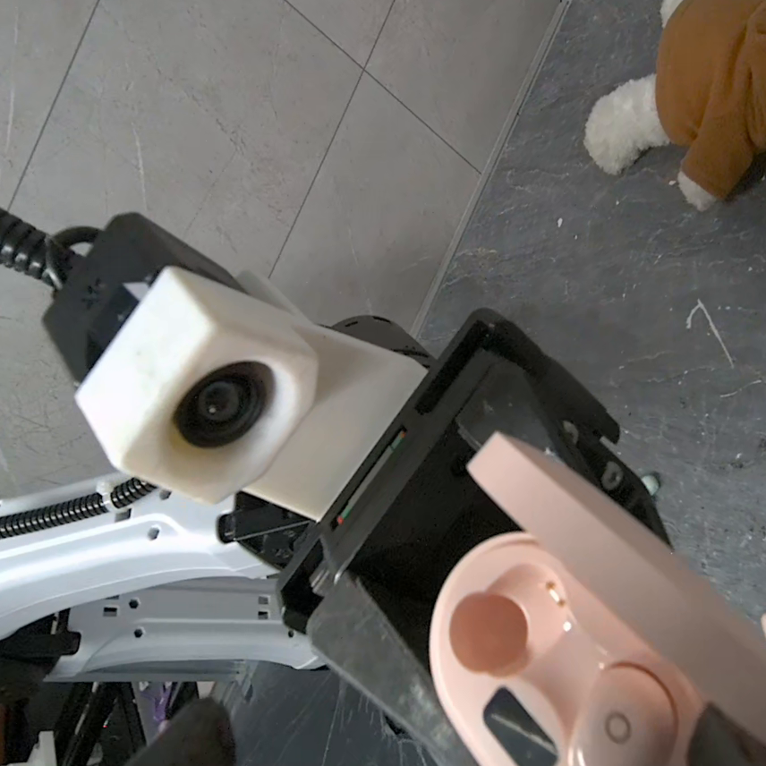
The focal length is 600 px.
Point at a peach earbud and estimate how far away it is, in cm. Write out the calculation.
Position in the image: (625, 725)
Opposite edges: (573, 726), (669, 754)
Apparent span = √((669 − 573)² + (754 − 726)²) = 100 px
Actual span ≈ 1.6 cm
Depth = focal length × actual span / apparent span = 600 × 1.6 / 100 = 9.6 cm
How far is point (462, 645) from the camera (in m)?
0.120
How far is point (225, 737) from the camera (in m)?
0.098
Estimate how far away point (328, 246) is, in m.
0.763
